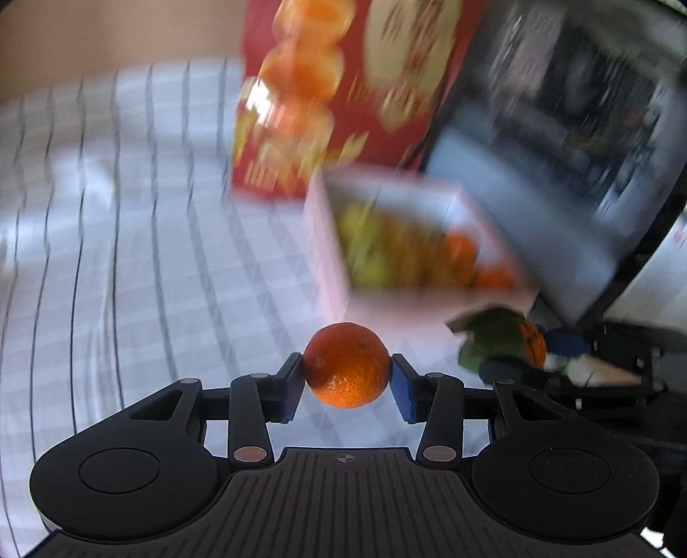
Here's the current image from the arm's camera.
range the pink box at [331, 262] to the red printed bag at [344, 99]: 19 cm.
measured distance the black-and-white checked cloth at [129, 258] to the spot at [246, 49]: 25 cm.
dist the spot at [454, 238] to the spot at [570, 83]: 26 cm.
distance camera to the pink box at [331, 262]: 26 cm.
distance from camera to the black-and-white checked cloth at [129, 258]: 27 cm.
